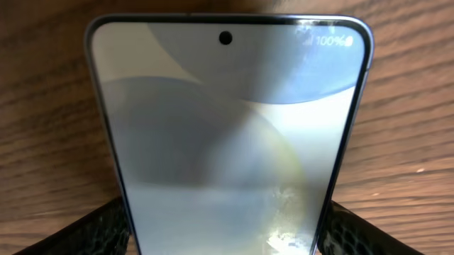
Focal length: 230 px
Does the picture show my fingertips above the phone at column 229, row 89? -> No.
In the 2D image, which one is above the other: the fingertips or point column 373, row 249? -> The fingertips.
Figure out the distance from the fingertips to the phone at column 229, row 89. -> 5.4 cm.
